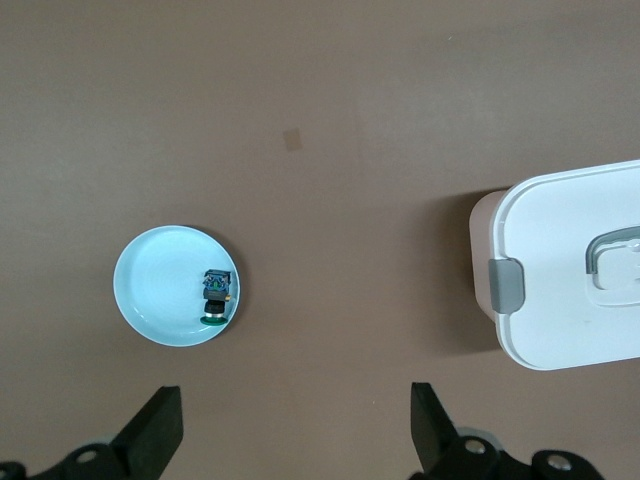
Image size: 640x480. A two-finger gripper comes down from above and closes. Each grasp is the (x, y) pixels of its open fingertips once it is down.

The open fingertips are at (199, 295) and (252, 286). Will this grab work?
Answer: Yes

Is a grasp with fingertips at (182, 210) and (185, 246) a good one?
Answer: Yes

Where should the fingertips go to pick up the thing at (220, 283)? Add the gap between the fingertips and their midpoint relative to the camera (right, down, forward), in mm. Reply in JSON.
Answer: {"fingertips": [[199, 286], [234, 324]], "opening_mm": 79, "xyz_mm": [-161, 93, 587]}

